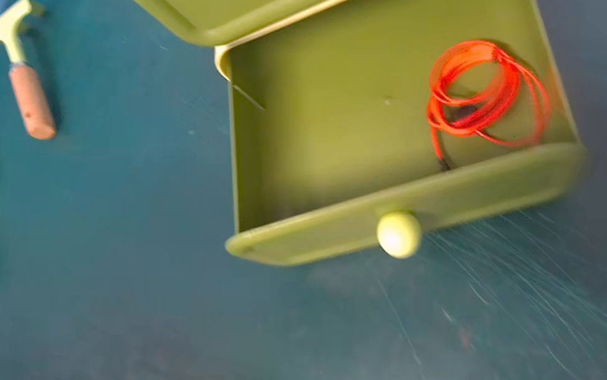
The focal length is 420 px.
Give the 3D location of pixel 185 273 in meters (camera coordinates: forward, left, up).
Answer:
(0.345, 0.091, -0.063)

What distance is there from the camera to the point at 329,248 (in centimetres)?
26.5

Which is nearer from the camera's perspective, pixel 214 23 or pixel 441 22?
pixel 214 23

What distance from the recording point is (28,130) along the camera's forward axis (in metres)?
0.478

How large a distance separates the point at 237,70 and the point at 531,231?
0.220m

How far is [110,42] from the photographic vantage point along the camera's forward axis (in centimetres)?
49.5

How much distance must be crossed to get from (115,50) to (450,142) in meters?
0.377

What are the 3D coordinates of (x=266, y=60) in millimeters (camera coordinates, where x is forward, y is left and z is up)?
(340, 25, 91)

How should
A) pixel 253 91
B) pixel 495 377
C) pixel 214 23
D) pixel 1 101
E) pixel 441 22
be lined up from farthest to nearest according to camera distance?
1. pixel 1 101
2. pixel 253 91
3. pixel 441 22
4. pixel 214 23
5. pixel 495 377

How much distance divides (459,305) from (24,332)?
389 millimetres

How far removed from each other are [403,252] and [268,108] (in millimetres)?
159

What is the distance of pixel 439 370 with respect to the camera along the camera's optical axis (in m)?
0.230

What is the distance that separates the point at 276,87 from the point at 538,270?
0.223 meters

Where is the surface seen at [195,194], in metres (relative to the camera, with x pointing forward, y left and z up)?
(0.368, 0.087, -0.005)

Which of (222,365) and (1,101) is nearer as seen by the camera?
(222,365)

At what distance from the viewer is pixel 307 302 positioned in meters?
0.286

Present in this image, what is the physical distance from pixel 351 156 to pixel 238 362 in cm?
15.8

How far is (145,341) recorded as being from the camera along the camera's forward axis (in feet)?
1.124

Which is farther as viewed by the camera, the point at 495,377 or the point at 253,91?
the point at 253,91

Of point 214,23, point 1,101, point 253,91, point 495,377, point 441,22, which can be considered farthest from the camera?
point 1,101

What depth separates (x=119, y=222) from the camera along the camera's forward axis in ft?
1.310

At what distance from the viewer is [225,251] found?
0.334m

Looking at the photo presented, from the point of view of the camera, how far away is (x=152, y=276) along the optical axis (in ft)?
1.182
